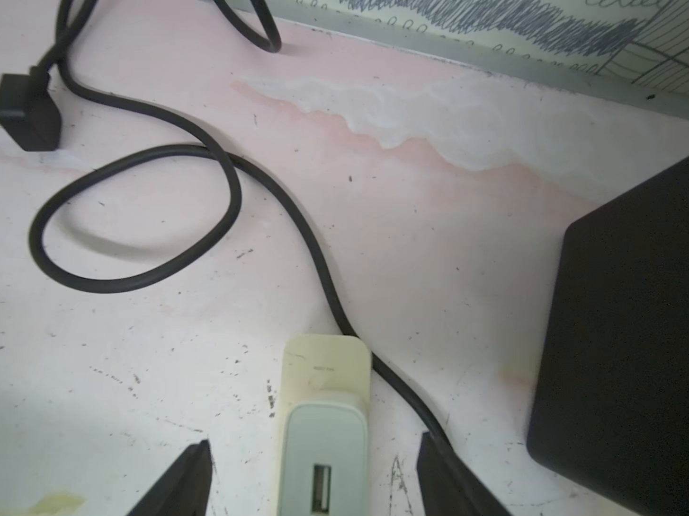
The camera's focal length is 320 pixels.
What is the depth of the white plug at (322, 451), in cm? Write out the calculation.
True span ≈ 2.6 cm
Endpoints: (281, 450), (367, 454)
Span in the image = √((367 - 281)² + (454 - 450)²) = 86 px
Distance from the camera = focal length · true span / span in the image = 320 · 2.6 / 86 = 9.7 cm
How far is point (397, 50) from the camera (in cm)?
24.6
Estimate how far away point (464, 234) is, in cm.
21.2
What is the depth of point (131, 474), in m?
0.178
